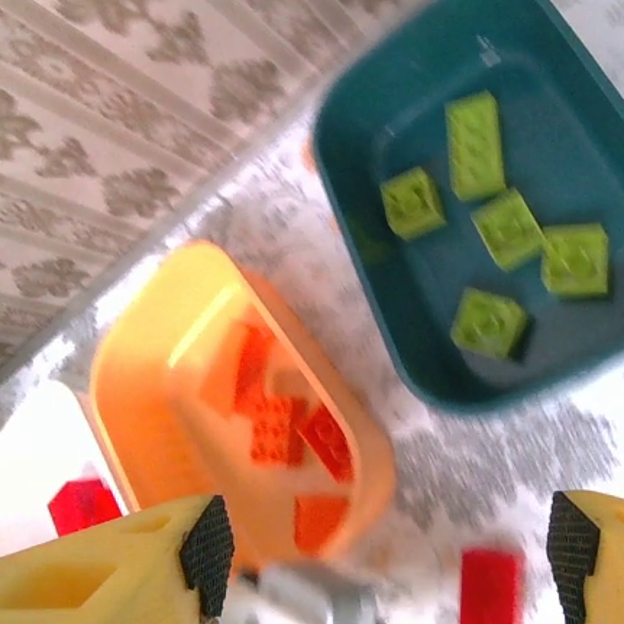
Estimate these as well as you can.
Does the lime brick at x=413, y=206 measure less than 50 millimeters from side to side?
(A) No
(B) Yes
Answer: (B)
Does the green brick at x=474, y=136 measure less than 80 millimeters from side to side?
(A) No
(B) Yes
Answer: (B)
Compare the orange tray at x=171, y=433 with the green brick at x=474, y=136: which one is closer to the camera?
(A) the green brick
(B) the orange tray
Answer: (A)
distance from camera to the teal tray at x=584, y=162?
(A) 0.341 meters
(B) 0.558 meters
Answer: (A)
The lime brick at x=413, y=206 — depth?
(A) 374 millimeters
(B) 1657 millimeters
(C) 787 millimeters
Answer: (A)
